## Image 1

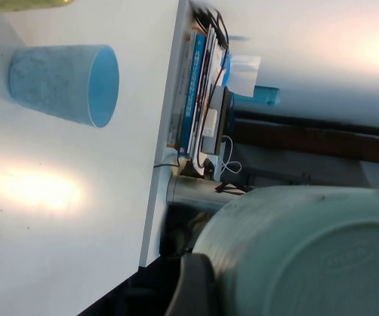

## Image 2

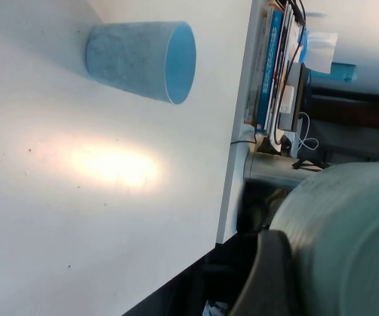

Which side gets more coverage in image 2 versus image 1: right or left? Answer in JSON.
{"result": "left"}
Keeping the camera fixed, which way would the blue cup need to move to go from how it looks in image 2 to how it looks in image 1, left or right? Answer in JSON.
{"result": "left"}
